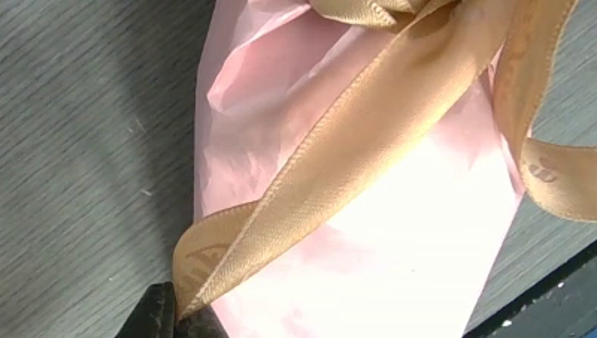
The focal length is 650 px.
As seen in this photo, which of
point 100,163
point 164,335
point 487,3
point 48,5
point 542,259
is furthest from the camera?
point 542,259

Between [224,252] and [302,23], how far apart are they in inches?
1.90

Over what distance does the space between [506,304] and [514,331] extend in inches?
0.89

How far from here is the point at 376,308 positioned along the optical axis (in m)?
0.171

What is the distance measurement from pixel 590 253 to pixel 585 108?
9.2cm

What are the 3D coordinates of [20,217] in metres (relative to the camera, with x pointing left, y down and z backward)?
(0.080, 0.014, -0.176)

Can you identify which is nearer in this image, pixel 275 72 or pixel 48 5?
pixel 275 72

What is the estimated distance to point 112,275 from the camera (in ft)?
0.662

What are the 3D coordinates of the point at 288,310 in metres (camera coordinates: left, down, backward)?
(0.003, 0.037, -0.167)

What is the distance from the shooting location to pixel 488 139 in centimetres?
14.3

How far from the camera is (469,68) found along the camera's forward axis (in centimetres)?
12.6

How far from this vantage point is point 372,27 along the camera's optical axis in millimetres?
130

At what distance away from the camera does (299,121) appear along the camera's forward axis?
13.0 cm

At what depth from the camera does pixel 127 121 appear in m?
0.179

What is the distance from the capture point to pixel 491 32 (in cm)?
12.7

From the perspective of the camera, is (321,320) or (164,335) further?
(321,320)

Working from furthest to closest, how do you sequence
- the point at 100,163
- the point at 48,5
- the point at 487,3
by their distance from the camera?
the point at 100,163
the point at 48,5
the point at 487,3

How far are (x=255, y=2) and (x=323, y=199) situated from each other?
0.042 metres

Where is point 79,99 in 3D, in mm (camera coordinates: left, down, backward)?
(59, -19, -169)

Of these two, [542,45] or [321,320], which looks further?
[321,320]

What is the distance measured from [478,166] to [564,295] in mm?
220

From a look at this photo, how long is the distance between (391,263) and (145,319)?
0.068 meters

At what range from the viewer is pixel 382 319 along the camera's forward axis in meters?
0.174
